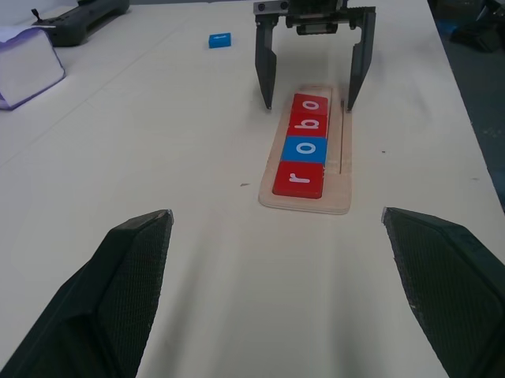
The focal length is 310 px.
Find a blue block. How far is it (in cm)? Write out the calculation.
Position in the image: (301, 149)
Edges: (283, 147), (326, 151)
Size in the image = √((326 − 283)² + (151 − 147)²) = 43 px
True size ≈ 3.7 cm
Depth = focal length × true size / size in the image = 310 × 3.7 / 43 = 26.7 cm
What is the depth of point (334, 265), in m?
0.20
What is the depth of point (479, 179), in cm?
24.4
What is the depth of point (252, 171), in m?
0.27
